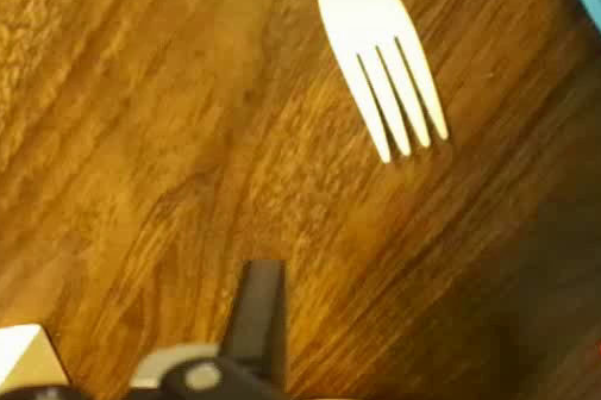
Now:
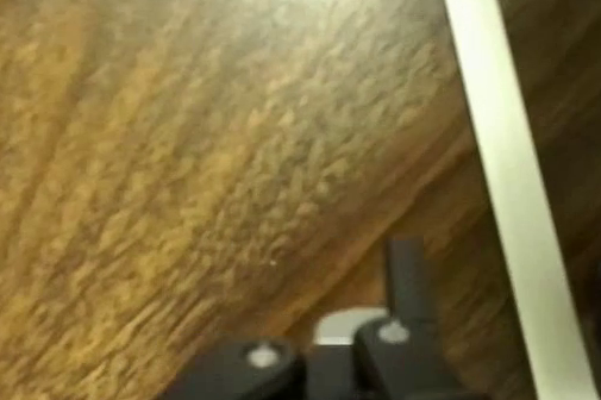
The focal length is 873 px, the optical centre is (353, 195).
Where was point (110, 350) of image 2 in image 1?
out of view
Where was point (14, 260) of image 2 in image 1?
out of view
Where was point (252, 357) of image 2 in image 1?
on the gripper
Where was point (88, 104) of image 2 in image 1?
out of view
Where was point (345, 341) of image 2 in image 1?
on the gripper
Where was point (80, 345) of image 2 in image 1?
out of view
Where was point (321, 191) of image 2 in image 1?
out of view
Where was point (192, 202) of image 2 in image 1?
out of view
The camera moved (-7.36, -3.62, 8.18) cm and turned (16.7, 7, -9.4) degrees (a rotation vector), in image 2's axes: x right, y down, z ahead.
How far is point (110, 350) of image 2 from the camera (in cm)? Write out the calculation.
Same point in image 1: out of view, so can't triangulate
Depth by eye ≈ 18.1 cm
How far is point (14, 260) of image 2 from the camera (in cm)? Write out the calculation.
Same point in image 1: out of view, so can't triangulate
Depth by eye ≈ 17.8 cm
